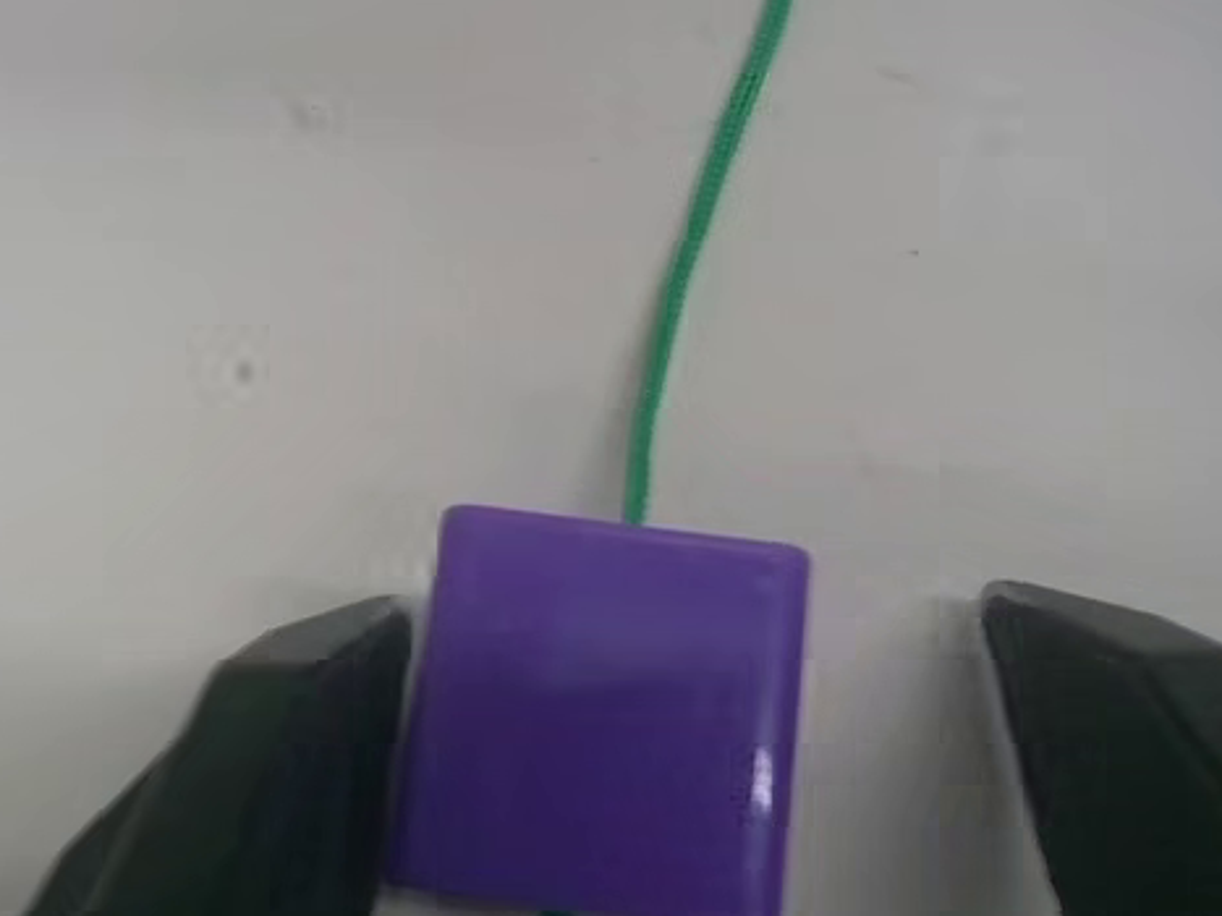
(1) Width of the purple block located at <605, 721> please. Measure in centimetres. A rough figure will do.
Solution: About 3 centimetres.
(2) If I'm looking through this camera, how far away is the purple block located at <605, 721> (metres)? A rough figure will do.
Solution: About 0.08 metres.
